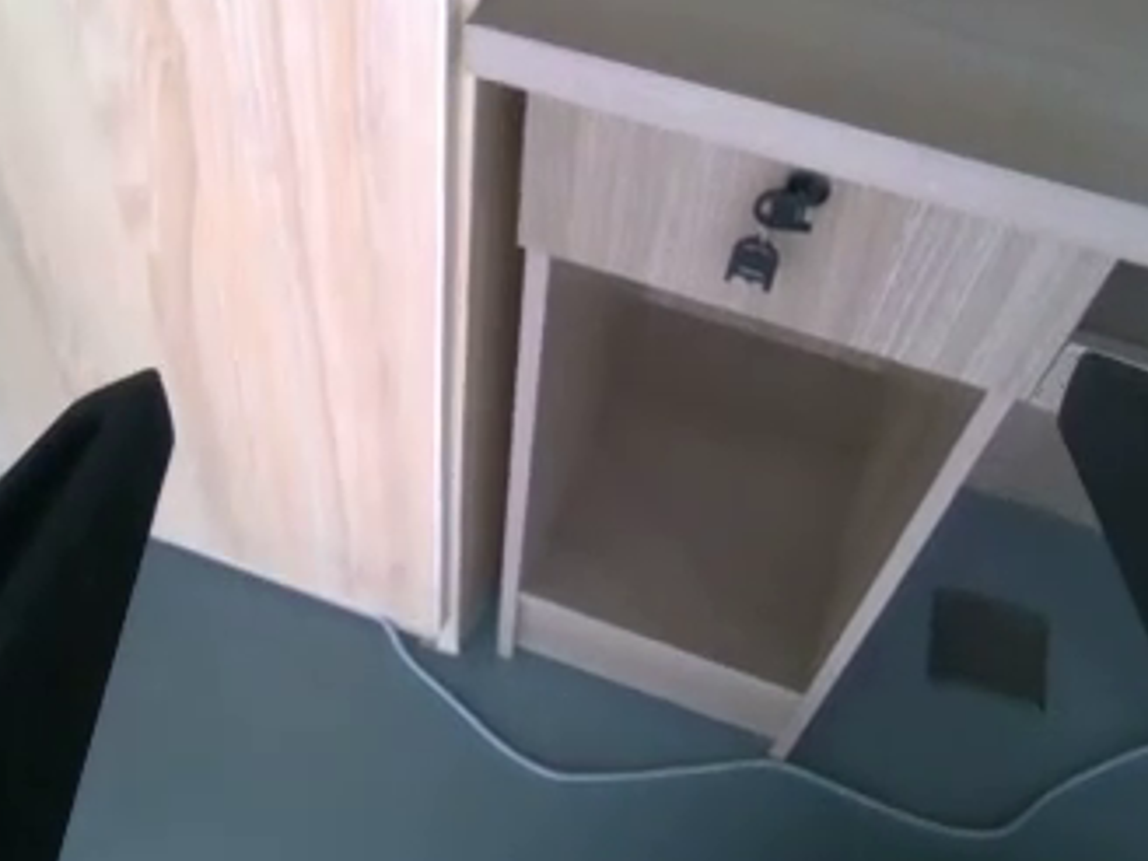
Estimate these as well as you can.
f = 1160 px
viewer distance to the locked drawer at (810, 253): 56.3 cm
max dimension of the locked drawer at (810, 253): 27.4 cm
